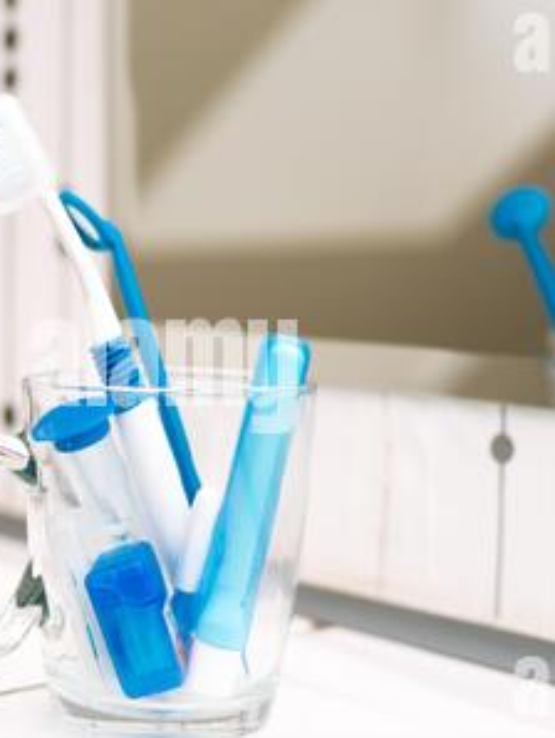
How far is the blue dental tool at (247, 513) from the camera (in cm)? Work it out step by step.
Opposite edges: (284, 333), (209, 695)
Actual size across the line of sight ≈ 13.8 cm
Size in pixels = √((284 - 209)² + (695 - 333)²) = 370 px
Focal length ≈ 1460 px
Depth = focal length · actual size / size in pixels = 1460 · 13.8 / 370 = 54.5 cm
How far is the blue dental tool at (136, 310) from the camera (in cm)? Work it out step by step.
Opposite edges: (73, 190), (198, 490)
Actual size across the line of sight ≈ 13.3 cm
Size in pixels = √((198 - 73)² + (490 - 190)²) = 325 px
Depth = focal length · actual size / size in pixels = 1460 · 13.3 / 325 = 59.7 cm
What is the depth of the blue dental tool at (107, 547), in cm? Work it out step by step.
Opposite edges: (66, 402), (156, 696)
Actual size across the line of sight ≈ 11.6 cm
Size in pixels = √((156 - 66)² + (696 - 402)²) = 307 px
Depth = focal length · actual size / size in pixels = 1460 · 11.6 / 307 = 55.2 cm
